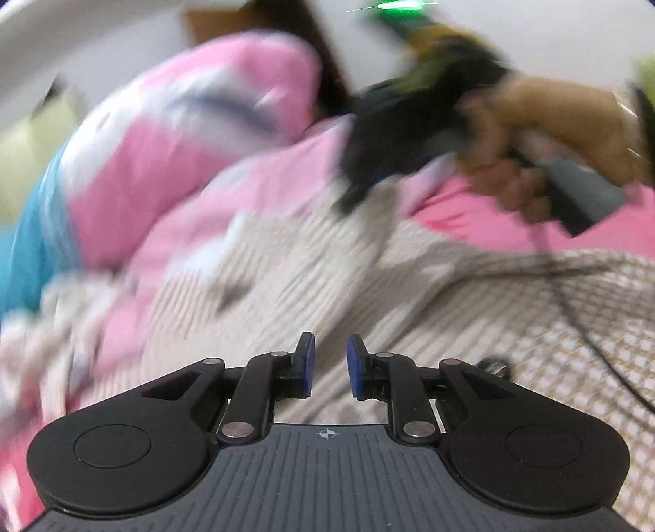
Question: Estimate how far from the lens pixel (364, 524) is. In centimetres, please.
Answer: 3.7 centimetres

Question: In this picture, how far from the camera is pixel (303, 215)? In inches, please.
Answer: 16.9 inches

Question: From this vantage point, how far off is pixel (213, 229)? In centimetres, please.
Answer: 47.4 centimetres

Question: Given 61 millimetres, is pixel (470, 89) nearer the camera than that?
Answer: No

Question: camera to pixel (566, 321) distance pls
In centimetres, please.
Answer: 16.5 centimetres

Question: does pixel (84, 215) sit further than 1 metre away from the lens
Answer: No

